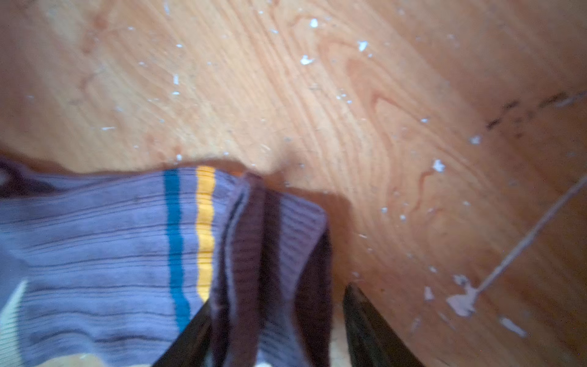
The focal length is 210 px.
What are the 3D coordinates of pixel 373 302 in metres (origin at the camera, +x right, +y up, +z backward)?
(0.042, -0.056, -0.098)

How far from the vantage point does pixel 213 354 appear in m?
0.070

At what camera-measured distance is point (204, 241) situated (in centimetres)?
10.5

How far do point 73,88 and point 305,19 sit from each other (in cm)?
15.1

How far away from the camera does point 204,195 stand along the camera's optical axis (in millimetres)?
105

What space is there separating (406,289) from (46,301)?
19.9 centimetres

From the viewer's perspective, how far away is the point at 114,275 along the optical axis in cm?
11.4

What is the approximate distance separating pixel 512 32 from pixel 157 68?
0.177 metres

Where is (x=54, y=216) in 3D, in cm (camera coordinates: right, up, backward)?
(-13.8, -2.2, -12.2)

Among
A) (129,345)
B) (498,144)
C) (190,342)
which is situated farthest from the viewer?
(129,345)

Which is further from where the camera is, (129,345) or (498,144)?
(129,345)

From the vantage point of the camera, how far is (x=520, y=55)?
88 mm

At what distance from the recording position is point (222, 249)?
7.8cm

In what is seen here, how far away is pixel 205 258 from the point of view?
4.12 inches

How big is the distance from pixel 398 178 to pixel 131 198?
0.141m

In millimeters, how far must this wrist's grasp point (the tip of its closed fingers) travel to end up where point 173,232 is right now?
65

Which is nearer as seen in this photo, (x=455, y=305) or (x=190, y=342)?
(x=190, y=342)

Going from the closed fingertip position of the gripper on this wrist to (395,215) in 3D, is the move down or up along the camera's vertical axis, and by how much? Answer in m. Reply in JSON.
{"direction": "up", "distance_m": 0.033}

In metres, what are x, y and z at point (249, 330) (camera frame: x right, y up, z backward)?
(-0.015, -0.056, -0.079)

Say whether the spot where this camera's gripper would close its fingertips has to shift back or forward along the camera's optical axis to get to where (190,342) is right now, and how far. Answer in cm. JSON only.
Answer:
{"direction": "back", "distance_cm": 3.2}

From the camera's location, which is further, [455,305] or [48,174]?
[48,174]

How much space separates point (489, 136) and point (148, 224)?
171 mm

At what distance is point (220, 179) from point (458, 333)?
0.419ft

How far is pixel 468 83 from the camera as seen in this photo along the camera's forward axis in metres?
0.092

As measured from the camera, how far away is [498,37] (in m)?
0.090

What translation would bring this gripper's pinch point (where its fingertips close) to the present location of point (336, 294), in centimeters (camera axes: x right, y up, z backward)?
(2.5, -0.3, -0.6)

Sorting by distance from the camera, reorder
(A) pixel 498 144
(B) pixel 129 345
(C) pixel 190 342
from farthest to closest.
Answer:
(B) pixel 129 345 → (A) pixel 498 144 → (C) pixel 190 342
